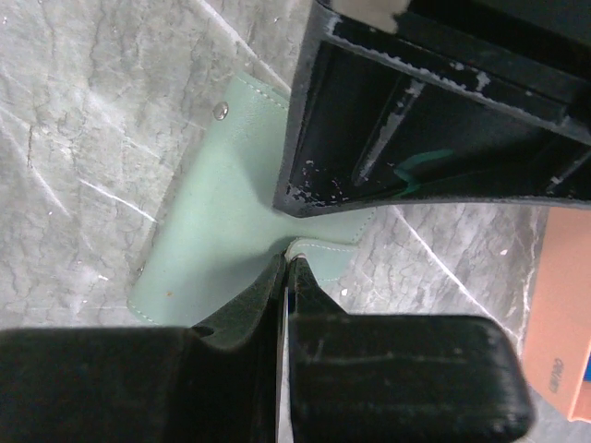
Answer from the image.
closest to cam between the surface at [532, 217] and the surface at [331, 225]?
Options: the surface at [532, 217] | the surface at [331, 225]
the surface at [331, 225]
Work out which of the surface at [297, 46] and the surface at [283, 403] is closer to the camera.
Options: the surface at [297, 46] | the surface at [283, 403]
the surface at [283, 403]
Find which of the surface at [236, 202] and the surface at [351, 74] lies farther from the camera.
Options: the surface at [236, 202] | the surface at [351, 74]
the surface at [236, 202]
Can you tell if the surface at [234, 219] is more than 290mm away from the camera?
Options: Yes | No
No
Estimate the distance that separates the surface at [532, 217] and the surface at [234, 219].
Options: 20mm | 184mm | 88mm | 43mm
184mm
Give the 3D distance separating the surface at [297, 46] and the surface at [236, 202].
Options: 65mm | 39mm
65mm
